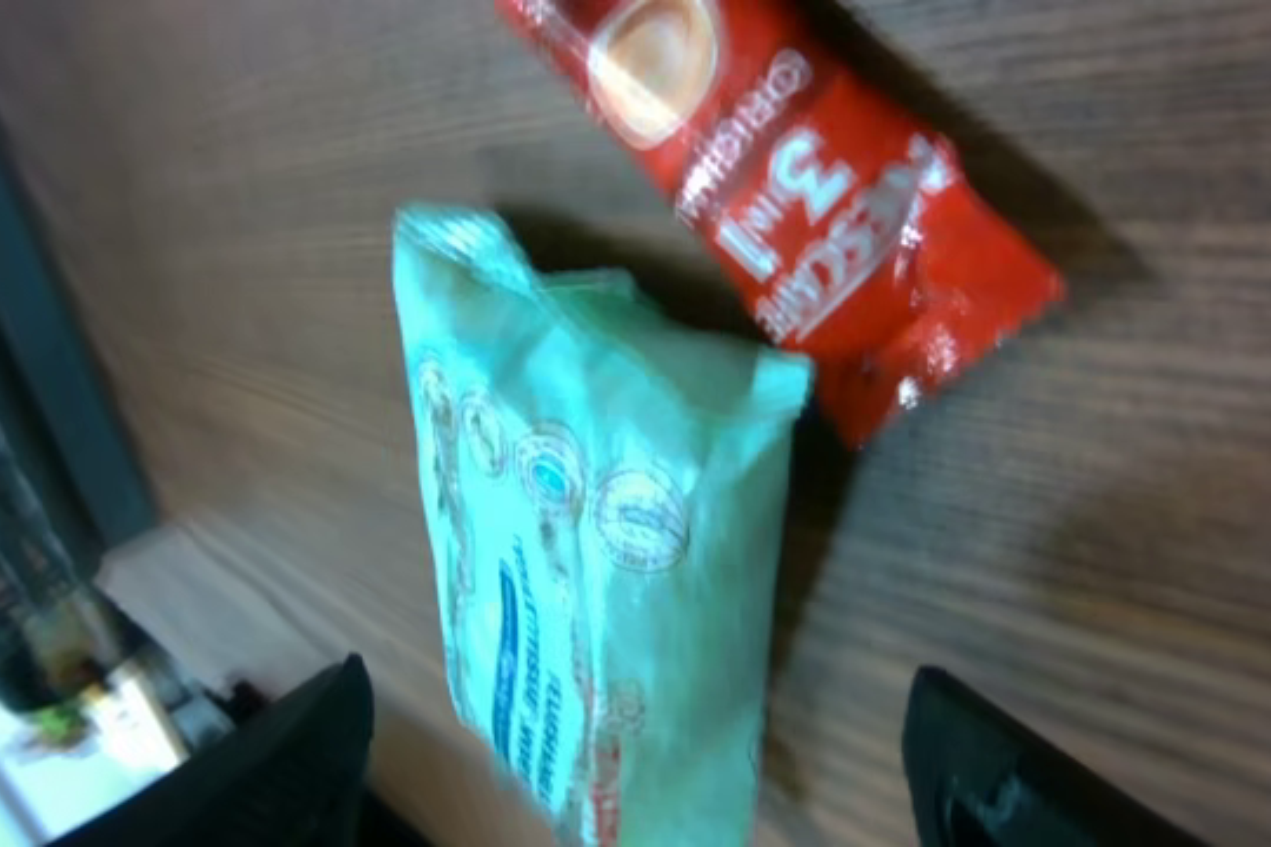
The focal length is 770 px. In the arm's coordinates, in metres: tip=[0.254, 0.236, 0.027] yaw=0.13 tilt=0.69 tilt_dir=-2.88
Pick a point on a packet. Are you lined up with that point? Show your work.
Packet: at (606, 415)
Going straight down, the gripper lands at: (711, 628)
Error right in the image ≈ -0.015 m
Error up in the image ≈ 0.030 m
Image right, in the arm's axes = (cos(yaw), sin(yaw)) = (cos(0.13), sin(0.13)) = (0.992, 0.130)
Image up, in the arm's axes = (-sin(yaw), cos(yaw)) = (-0.130, 0.992)
Move = error right × image right + error up × image up = -0.015 × (0.992, 0.130) + 0.030 × (-0.130, 0.992) = (-0.019, 0.028) m
Goal = tip + move = (0.254, 0.236) + (-0.019, 0.028) = (0.235, 0.264) m
Distance to move = √((-0.019)² + 0.028²) = 0.034 m
Lined up (within 0.02 m)? 0.034 ≥ 0.02, so no
